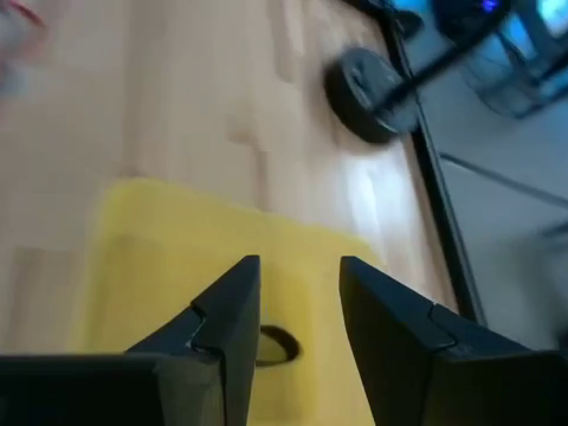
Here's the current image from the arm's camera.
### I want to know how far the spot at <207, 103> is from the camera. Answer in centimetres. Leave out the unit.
33.2

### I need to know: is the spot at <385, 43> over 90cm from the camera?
No

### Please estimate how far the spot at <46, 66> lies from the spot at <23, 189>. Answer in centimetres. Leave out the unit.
9.7

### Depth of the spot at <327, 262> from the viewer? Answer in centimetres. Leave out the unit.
33.7

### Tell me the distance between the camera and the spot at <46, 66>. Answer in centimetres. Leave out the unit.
26.3

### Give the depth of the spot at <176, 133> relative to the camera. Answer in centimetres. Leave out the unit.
30.3

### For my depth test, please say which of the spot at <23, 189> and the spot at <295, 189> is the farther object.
spot at <295, 189>

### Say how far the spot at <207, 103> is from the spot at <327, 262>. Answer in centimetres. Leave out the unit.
17.2

